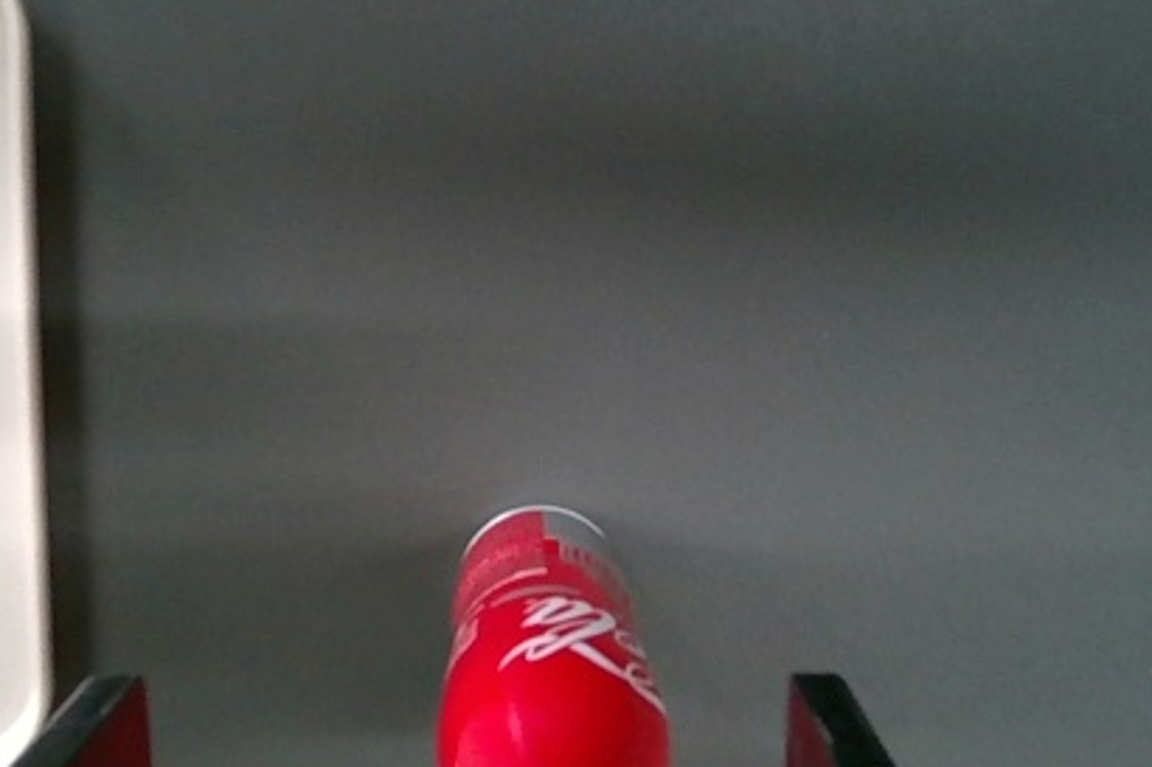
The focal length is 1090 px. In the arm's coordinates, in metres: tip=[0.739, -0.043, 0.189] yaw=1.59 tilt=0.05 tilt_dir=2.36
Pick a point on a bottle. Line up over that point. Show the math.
Bottle: pixel (552, 726)
Where the gripper would land: (475, 438)
Error right in the image: about 0.016 m
Error up in the image: about -0.034 m
Image right, in the arm's axes = (cos(yaw), sin(yaw)) = (cos(1.59), sin(1.59)) = (-0.019, 1.000)
Image up, in the arm's axes = (-sin(yaw), cos(yaw)) = (-1.000, -0.019)
Move = error right * image right + error up * image up = 0.016 * (-0.019, 1.000) + (-0.034) * (-1.000, -0.019) = (0.034, 0.017) m
Target = tip + move = (0.739, -0.043) + (0.034, 0.017) = (0.773, -0.026) m
Distance to move = sqrt(0.034^2 + 0.017^2) = 0.038 m
Lined up before moving (within 0.02 m)? 0.038 >= 0.02, so no
